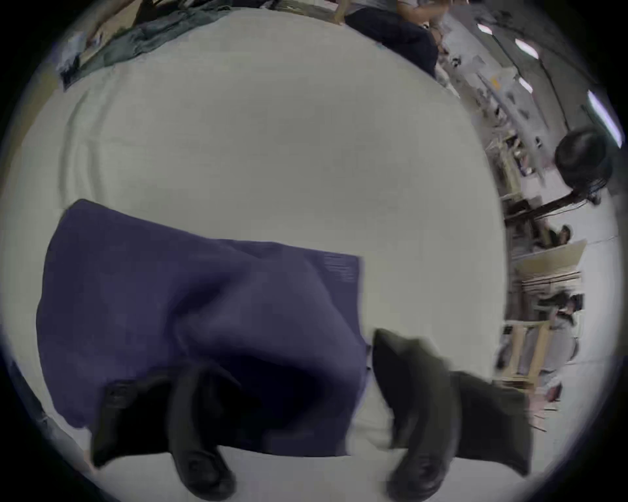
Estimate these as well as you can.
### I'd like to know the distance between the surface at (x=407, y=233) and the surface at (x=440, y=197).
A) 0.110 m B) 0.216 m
A

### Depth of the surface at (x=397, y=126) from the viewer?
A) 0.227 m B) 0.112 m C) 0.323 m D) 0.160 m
A

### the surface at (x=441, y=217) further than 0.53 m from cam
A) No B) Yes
A

